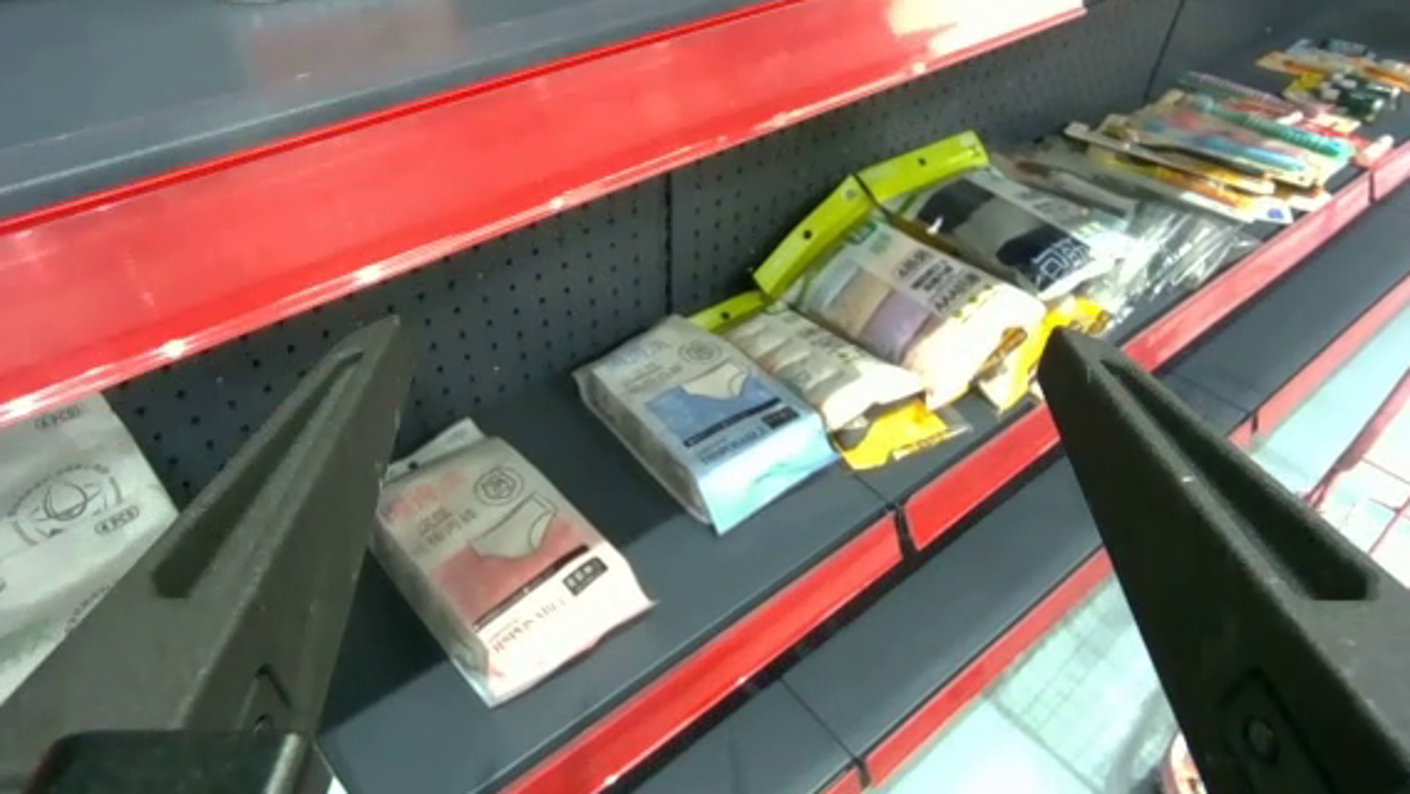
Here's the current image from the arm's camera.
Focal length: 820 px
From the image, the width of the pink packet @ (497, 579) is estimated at 13.0 centimetres.
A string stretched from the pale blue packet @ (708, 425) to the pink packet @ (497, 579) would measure 20.1 centimetres.
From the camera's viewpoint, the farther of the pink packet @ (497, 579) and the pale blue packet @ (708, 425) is the pale blue packet.
